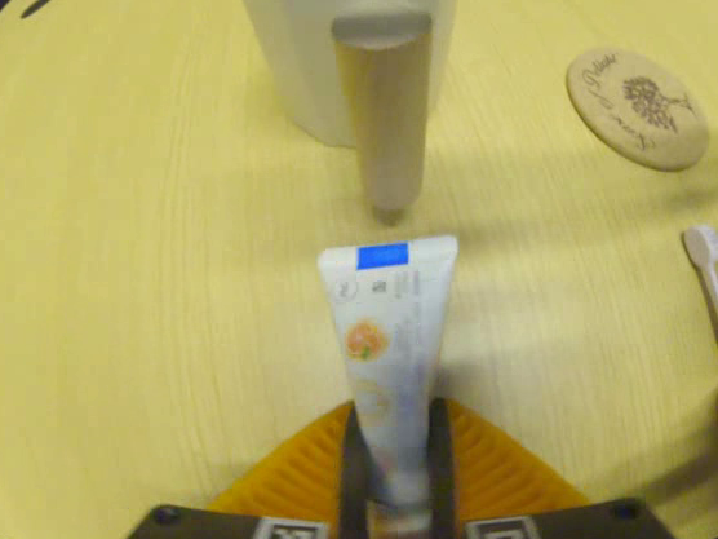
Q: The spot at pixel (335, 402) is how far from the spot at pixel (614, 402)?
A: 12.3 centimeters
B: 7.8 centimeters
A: A
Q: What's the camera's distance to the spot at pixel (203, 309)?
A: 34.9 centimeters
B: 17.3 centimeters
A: B
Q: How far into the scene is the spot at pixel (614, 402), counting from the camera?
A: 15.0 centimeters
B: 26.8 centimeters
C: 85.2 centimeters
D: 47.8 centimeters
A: A
